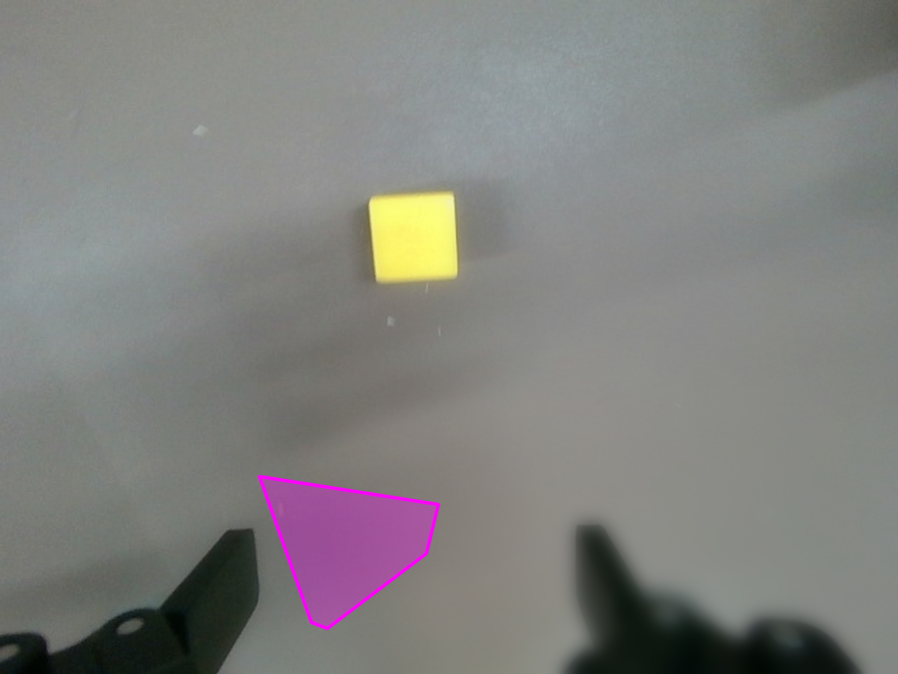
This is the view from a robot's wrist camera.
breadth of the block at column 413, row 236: 0.05 meters.
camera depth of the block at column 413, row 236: 0.33 meters.
